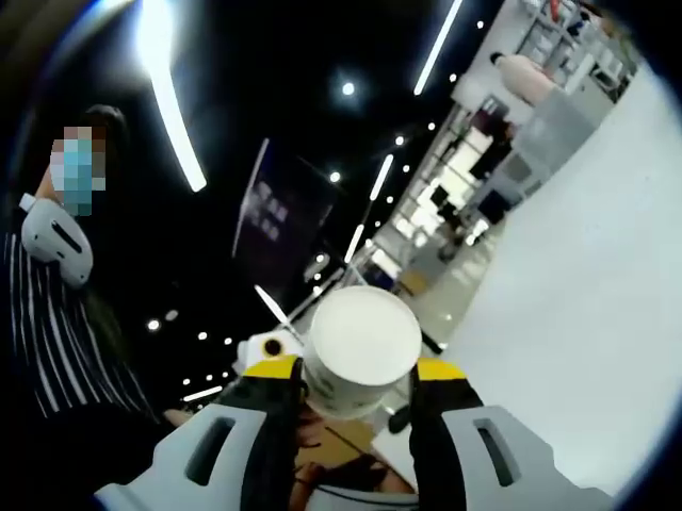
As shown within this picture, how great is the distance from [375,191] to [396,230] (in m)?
1.393

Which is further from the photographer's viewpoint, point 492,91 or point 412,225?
point 412,225

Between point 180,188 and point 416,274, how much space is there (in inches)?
199.96

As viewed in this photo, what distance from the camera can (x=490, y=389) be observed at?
313 millimetres

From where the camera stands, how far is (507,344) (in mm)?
374

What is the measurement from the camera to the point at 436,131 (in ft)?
15.681

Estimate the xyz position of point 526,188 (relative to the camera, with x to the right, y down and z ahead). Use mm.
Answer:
(1635, -661, 1579)

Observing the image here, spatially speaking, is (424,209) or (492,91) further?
(424,209)

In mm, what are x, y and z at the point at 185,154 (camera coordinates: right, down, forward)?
(-1313, -826, 1282)

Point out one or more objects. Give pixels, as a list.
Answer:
- desk (597, 319)
- white round paper cup (358, 349)

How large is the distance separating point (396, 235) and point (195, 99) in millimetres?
5372

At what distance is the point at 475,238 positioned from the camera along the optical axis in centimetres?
473.2

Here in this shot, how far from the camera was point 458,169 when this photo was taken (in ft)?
15.964

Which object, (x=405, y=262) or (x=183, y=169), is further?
(x=405, y=262)

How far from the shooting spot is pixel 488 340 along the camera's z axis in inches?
17.93

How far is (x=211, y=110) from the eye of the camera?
1540 mm

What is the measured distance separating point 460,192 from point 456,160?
2.733ft

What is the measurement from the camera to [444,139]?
15.933 feet
